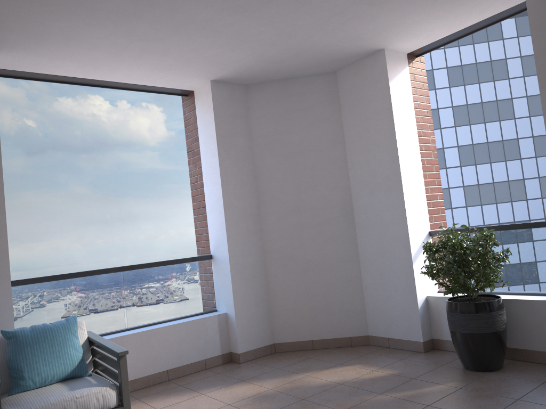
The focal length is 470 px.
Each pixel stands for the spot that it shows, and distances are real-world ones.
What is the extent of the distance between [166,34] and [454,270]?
291cm

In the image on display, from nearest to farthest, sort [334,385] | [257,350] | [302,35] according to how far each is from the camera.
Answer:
[334,385] < [302,35] < [257,350]

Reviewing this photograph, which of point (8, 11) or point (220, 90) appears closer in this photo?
point (8, 11)

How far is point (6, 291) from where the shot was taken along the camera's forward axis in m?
3.55

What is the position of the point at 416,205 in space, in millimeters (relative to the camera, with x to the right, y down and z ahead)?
(1380, 8, 4558)

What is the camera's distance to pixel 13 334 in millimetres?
3134

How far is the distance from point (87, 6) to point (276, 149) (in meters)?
2.43

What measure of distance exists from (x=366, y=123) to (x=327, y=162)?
1.89 feet

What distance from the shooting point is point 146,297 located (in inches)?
180

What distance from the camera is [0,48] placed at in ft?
12.0

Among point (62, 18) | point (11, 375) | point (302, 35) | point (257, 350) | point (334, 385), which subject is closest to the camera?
point (11, 375)

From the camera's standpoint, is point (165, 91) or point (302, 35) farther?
point (165, 91)

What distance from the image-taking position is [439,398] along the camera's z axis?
3227 millimetres

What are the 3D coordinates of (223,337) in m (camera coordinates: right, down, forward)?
(-0.51, 1.36, 4.80)

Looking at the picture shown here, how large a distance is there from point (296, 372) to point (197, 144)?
2581 millimetres

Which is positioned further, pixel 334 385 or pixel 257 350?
pixel 257 350

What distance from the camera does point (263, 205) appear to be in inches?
200

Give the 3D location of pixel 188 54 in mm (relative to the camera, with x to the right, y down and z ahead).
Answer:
(-746, -1325, 4173)

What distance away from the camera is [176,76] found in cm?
469

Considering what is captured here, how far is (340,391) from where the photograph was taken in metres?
3.60

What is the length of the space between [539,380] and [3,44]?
4.65m

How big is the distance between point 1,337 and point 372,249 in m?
3.29

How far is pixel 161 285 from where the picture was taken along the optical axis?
15.3ft
